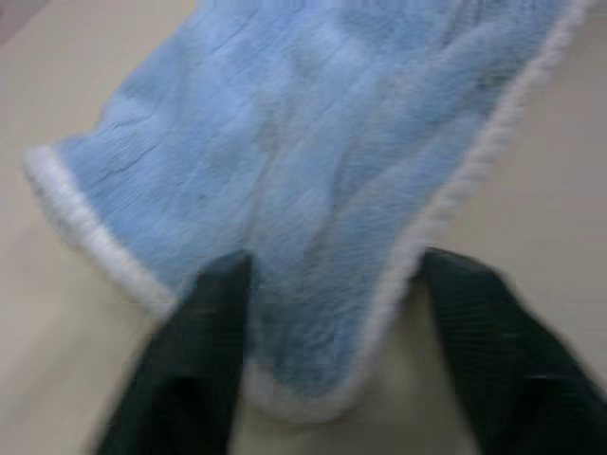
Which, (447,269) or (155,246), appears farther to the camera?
(155,246)

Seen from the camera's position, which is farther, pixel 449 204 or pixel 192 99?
pixel 192 99

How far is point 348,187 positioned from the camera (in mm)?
103

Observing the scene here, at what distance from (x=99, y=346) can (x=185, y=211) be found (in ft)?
0.160

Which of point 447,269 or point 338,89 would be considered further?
point 338,89

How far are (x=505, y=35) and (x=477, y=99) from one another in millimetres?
20

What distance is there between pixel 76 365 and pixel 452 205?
119 millimetres

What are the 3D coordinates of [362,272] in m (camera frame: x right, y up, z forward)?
(0.014, -0.010, 0.089)

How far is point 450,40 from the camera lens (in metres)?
0.114

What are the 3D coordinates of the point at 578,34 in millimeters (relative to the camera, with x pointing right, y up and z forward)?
(73, 52, 98)

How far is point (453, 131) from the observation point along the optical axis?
0.101 m

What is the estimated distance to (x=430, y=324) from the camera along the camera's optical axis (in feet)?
0.285

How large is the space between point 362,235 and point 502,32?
0.236ft

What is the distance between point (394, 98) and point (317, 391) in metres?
0.085

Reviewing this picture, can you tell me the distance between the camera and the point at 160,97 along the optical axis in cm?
15.4

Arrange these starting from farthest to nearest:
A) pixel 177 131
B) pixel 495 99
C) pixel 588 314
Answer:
pixel 177 131 > pixel 495 99 > pixel 588 314

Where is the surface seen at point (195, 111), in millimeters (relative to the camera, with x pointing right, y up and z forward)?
(-42, 46, 145)

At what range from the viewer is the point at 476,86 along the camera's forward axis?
104mm

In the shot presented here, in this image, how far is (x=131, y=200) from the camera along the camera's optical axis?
0.128 metres

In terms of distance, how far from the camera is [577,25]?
0.326 feet

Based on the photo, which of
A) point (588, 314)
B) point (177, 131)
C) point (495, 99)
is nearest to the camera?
point (588, 314)

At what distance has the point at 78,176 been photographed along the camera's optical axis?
0.430 feet

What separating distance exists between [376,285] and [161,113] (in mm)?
114
